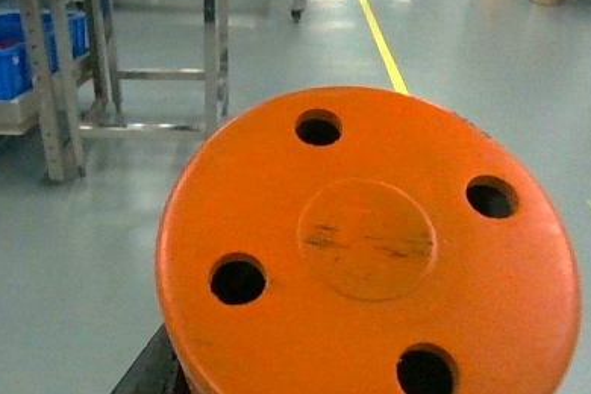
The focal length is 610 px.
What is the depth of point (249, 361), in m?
0.063
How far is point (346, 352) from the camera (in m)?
0.062
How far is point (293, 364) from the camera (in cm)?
6.2
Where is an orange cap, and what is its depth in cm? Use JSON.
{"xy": [367, 270], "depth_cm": 6.4}
